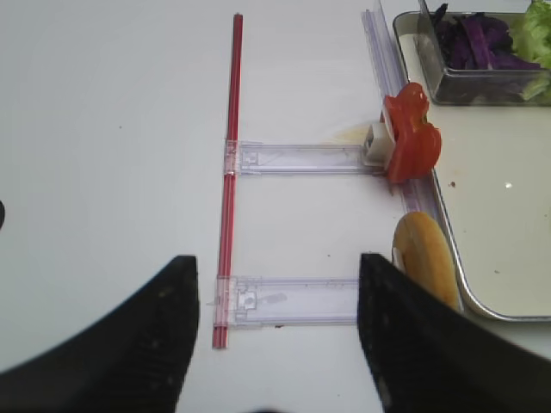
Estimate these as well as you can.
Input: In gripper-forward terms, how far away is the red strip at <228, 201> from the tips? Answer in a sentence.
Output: Along the gripper's pointing direction, the red strip at <228, 201> lies ahead of the fingertips by 248 millimetres.
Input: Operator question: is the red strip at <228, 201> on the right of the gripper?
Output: no
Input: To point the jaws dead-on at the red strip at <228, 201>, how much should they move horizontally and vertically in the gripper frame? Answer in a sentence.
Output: The sideways and vertical offset from the gripper's axis to the red strip at <228, 201> is 42 millimetres to the left and 82 millimetres down.
